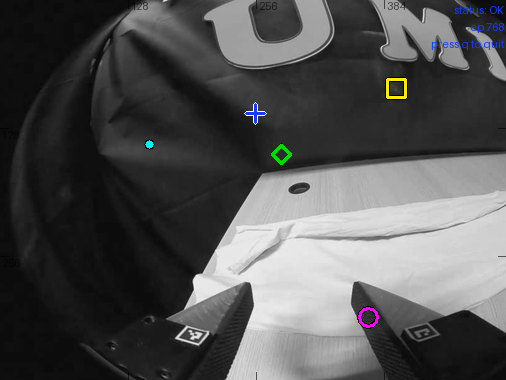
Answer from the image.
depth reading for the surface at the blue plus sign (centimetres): 44.5
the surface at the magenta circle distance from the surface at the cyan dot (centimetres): 60.6
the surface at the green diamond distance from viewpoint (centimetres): 52.4
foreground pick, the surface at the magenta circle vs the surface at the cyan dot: surface at the magenta circle
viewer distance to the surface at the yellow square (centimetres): 31.4
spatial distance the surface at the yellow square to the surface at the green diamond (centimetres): 35.9
